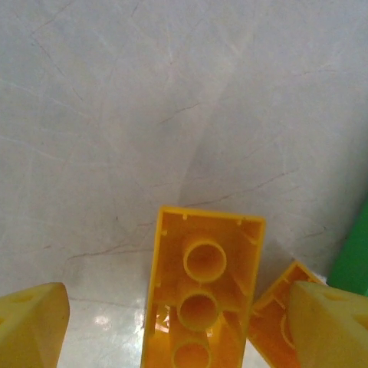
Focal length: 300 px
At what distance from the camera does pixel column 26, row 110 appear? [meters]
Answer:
0.102
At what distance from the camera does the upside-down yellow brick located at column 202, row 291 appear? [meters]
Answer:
0.091
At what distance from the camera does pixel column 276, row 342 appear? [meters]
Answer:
0.101
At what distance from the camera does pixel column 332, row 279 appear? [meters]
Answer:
0.110
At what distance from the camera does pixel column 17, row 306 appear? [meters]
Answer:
0.072
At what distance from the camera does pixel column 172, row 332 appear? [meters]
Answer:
0.096
